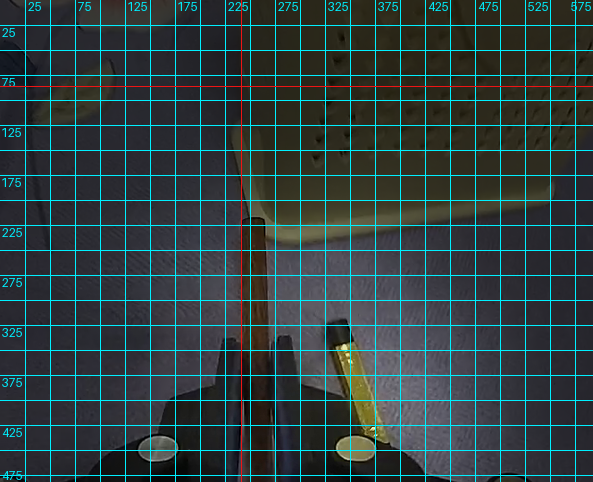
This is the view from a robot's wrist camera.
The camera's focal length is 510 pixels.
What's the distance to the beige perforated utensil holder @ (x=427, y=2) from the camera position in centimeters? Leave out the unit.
10.5
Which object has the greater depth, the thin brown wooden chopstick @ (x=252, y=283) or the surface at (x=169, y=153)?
surface at (x=169, y=153)
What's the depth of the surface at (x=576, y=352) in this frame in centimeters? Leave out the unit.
16.1
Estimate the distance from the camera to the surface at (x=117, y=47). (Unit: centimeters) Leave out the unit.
22.7
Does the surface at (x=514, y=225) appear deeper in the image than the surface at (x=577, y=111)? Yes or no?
Yes
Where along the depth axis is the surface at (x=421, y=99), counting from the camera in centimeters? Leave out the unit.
13.7
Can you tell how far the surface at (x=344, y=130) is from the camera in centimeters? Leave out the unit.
14.1
